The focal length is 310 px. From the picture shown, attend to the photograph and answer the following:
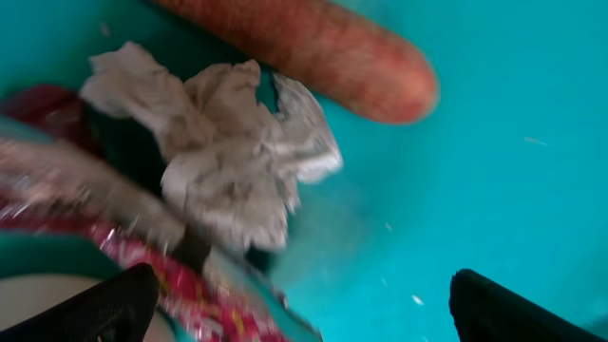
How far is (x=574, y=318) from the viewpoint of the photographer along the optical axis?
0.698ft

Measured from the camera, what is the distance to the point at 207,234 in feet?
0.290

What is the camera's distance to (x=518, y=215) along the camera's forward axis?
0.160m

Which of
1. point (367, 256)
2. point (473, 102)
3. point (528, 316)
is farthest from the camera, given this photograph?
point (367, 256)

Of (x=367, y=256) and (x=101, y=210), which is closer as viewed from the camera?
(x=101, y=210)

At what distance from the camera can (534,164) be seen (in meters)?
0.147

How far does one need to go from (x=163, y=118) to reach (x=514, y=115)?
139 millimetres

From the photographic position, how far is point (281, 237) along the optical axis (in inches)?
4.01

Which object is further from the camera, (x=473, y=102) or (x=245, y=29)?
(x=473, y=102)

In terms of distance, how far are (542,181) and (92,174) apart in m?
0.188

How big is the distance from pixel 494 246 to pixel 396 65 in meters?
0.133

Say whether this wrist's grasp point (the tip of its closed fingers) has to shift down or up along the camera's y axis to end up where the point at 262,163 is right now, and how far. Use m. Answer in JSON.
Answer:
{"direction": "up", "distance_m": 0.036}

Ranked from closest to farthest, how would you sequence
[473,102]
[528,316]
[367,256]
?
1. [528,316]
2. [473,102]
3. [367,256]

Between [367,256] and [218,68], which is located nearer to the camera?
[218,68]

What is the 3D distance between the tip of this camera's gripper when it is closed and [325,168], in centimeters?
3.6

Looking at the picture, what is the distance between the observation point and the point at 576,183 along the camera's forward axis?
0.516 feet

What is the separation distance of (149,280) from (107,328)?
1.8 cm

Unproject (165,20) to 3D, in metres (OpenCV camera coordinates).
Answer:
(-0.044, -0.048, 0.096)

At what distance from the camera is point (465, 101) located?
12.6 centimetres

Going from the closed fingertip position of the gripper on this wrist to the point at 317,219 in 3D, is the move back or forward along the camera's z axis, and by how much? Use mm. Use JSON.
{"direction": "forward", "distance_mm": 44}

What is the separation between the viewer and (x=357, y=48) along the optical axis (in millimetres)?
82

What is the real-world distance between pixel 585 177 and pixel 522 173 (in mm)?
39

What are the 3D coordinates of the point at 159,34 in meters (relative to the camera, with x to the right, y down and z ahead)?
(-0.047, -0.044, 0.098)

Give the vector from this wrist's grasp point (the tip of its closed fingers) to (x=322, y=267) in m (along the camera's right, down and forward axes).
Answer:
(0.010, 0.013, 0.057)

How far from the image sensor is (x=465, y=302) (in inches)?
3.43

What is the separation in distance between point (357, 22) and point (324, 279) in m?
0.120

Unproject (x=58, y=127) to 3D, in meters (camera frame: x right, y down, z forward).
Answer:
(-0.077, -0.014, 0.095)
